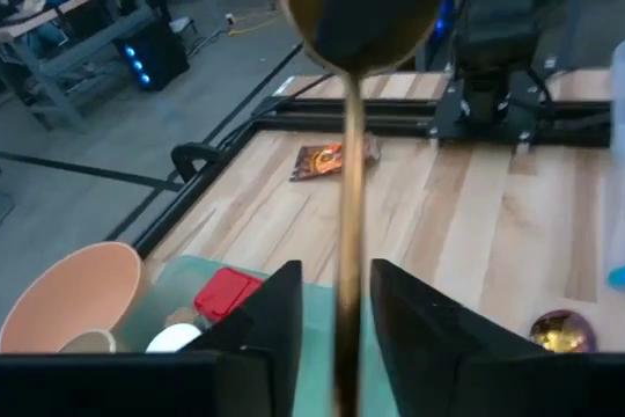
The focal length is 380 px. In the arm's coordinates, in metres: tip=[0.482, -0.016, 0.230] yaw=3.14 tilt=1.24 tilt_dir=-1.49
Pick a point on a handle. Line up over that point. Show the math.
Handle: pixel (347, 243)
Going straight down, the gripper lands at: (341, 277)
Error right in the image ≈ 0.005 m
Error up in the image ≈ -0.002 m
Image right, in the arm's axes = (cos(yaw), sin(yaw)) = (cos(3.14), sin(3.14)) = (-1.000, 0.002)
Image up, in the arm's axes = (-sin(yaw), cos(yaw)) = (-0.002, -1.000)
Move = error right × image right + error up × image up = 0.005 × (-1.000, 0.002) + (-0.002) × (-0.002, -1.000) = (-0.005, 0.002) m
Target = tip + move = (0.482, -0.016) + (-0.005, 0.002) = (0.477, -0.014) m
Length of the move = √((-0.005)² + 0.002²) = 0.005 m
Lined up already (within 0.02 m)? 0.005 < 0.02, so yes
